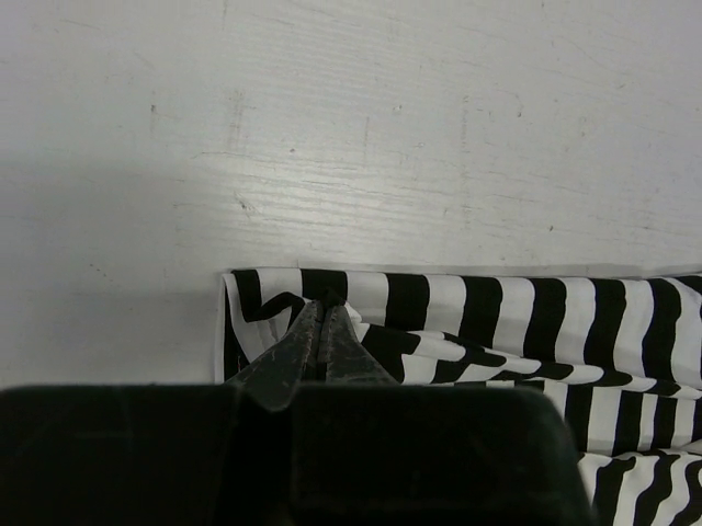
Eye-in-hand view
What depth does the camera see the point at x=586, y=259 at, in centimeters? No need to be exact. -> 24
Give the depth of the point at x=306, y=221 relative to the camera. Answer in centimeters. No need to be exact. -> 19
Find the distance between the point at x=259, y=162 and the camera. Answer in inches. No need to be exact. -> 7
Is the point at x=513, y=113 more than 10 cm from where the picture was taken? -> yep
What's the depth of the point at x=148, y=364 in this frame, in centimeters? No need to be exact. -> 17
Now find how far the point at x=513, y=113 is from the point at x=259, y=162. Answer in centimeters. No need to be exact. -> 13
